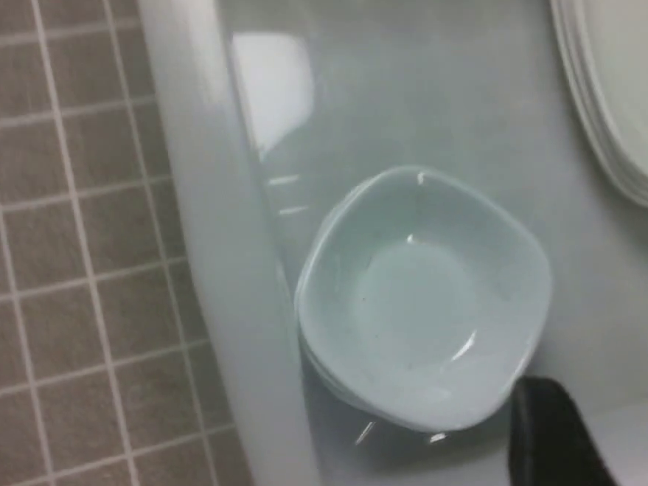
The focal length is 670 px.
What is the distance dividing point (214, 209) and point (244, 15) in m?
0.193

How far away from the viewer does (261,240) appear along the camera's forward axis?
21.2 centimetres

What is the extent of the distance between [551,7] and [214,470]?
1.055 ft

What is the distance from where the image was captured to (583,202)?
0.379 metres

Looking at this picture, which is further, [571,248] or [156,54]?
[571,248]

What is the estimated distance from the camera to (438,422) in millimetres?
305

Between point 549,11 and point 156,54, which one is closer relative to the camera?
point 156,54

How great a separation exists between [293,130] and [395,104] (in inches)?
2.33

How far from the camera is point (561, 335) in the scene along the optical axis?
365 millimetres

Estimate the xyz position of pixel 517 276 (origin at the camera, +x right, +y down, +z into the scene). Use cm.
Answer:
(9.7, 1.7, 32.7)

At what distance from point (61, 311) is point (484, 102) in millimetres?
251

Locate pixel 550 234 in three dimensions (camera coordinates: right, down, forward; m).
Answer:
(0.129, -0.005, 0.373)

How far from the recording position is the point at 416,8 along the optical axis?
0.381 metres

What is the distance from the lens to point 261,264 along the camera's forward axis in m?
0.211

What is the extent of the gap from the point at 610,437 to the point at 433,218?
0.485 ft

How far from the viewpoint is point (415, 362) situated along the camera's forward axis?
33.2 centimetres

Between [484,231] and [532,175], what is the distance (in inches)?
2.62

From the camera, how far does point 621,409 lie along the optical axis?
1.171 ft

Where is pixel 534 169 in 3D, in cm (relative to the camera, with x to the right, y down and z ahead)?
(12.1, -4.3, 37.8)

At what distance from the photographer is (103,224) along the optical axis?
13.63 inches
